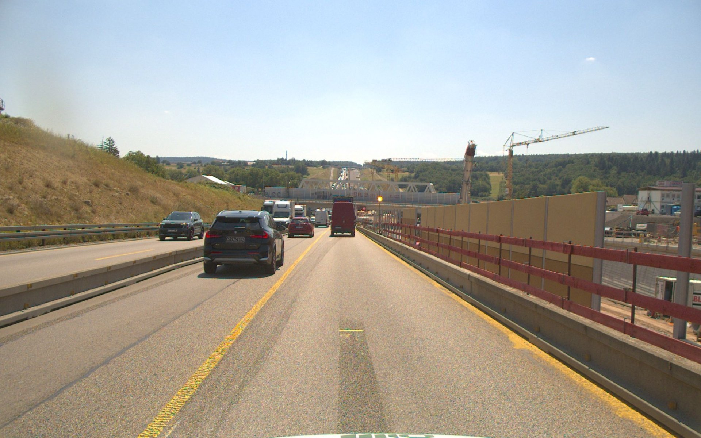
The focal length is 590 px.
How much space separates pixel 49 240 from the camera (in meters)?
26.0

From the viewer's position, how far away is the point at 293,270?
1674 centimetres

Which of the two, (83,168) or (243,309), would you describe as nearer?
(243,309)

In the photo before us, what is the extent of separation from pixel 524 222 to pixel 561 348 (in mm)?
22057

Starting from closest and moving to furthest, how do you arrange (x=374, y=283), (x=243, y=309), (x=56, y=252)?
(x=243, y=309)
(x=374, y=283)
(x=56, y=252)

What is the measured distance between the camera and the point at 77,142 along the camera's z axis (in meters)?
61.1

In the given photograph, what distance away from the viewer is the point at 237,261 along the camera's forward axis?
14222 mm

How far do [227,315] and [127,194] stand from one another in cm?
5140

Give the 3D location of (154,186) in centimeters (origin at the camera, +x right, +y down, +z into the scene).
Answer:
(-2474, -342, 7244)

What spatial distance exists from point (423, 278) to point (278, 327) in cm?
764

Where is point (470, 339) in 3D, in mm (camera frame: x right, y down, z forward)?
(1461, 1511, 7516)

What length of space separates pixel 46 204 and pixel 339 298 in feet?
108

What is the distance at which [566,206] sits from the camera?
74.7ft

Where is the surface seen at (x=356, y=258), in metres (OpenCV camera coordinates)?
(0.02, 1.53, 21.96)

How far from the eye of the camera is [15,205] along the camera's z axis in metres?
31.9

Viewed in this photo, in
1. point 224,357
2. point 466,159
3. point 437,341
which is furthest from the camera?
point 466,159

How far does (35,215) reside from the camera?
33910mm

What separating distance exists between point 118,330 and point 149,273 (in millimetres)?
6649

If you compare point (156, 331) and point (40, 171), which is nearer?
point (156, 331)

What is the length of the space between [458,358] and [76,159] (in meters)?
56.2

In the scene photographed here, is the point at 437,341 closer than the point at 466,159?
Yes

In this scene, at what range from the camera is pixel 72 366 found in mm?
5933

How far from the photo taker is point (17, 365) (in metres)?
5.95
